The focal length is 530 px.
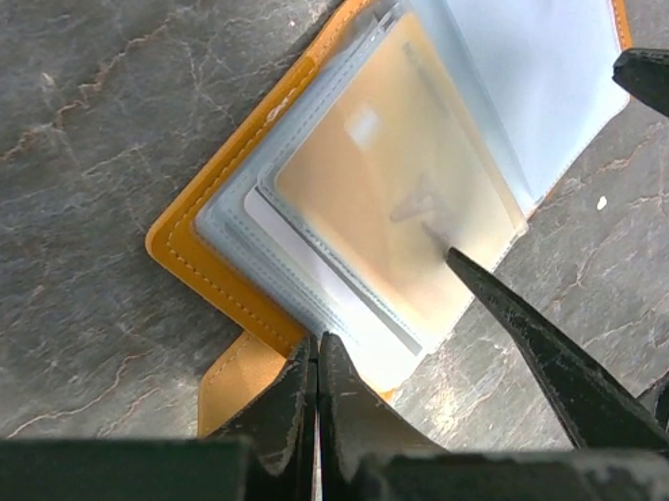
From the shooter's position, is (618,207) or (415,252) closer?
(415,252)

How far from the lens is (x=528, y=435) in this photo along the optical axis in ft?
0.849

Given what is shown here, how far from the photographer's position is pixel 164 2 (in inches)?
4.25

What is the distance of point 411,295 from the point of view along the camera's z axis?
0.538 ft

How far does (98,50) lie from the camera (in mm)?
103

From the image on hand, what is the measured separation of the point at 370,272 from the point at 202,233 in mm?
52

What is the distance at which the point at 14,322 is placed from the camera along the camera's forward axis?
0.350ft

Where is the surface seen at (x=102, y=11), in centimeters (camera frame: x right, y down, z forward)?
(-4.4, -4.5, 10.2)

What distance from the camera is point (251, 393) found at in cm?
14.0

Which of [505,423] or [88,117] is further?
[505,423]

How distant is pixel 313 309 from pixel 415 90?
0.214ft

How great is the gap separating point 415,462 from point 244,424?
0.057 m

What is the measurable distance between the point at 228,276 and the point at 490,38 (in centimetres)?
10.2

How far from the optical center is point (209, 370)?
0.452 ft

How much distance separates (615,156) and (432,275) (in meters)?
0.119

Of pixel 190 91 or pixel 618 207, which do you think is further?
pixel 618 207

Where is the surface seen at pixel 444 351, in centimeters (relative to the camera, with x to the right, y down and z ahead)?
(4.1, 3.8, 19.7)

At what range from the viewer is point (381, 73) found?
0.450 ft

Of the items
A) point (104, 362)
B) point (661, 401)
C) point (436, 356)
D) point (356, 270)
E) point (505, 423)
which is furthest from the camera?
point (661, 401)

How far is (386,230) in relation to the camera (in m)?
0.152

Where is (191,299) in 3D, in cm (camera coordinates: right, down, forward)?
(-3.5, 1.2, 13.0)

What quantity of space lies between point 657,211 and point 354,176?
205 millimetres

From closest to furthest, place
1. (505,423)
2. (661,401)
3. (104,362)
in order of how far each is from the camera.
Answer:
(104,362), (505,423), (661,401)
